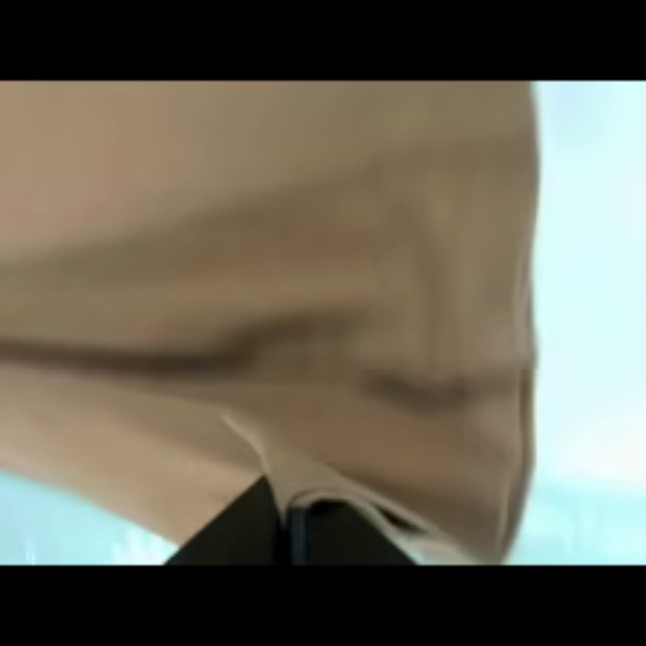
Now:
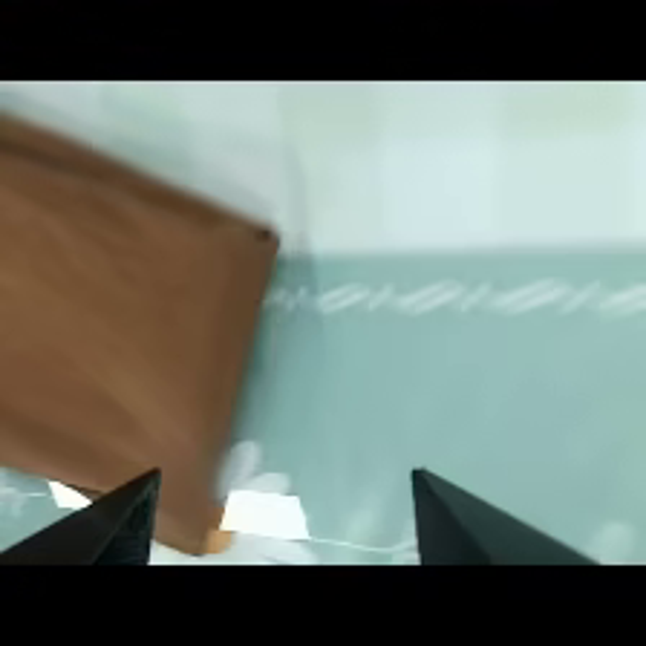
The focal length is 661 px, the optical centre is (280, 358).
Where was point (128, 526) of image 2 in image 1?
on the gripper
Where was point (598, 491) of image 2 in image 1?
out of view
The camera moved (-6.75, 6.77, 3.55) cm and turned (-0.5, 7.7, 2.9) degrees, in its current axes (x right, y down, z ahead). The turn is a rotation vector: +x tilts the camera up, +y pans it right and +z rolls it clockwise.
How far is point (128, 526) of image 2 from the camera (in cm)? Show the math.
Match in image 1: it moves with the camera, so can't triangulate
Depth ≈ 16.4 cm
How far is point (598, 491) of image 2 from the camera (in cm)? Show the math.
Match in image 1: out of view, so can't triangulate
Depth ≈ 24.6 cm
